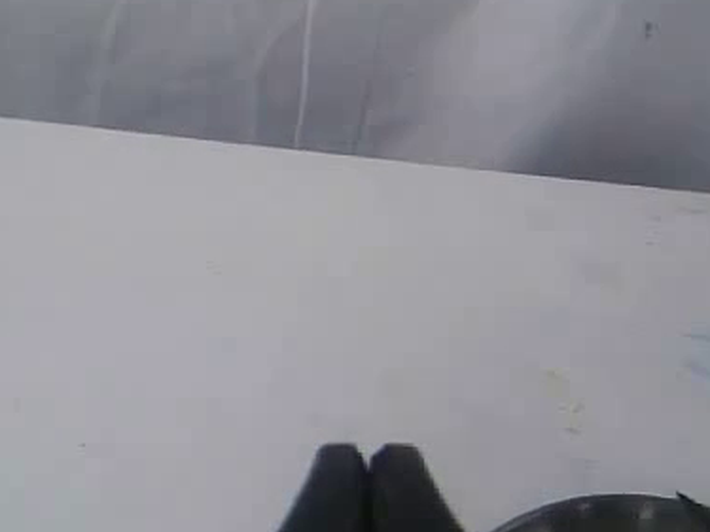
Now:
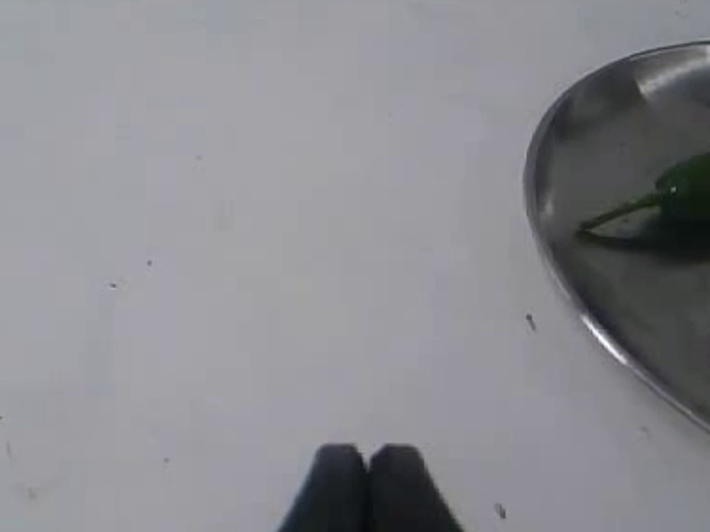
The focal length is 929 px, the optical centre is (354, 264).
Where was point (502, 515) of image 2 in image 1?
out of view
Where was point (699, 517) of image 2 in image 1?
out of view
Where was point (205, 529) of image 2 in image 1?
out of view
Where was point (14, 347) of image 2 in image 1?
out of view
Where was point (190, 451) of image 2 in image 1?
out of view
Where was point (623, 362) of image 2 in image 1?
out of view
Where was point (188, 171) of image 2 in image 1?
out of view
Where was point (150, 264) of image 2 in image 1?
out of view
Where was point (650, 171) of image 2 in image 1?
out of view
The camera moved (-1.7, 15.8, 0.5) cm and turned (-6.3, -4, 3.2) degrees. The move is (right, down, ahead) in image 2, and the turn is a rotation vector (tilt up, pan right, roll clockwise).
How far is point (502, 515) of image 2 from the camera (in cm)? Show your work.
Match in image 1: out of view, so can't triangulate
Depth by eye ~ 25.4 cm
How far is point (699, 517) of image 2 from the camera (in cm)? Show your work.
Match in image 1: out of view, so can't triangulate
Depth by eye ~ 26.0 cm
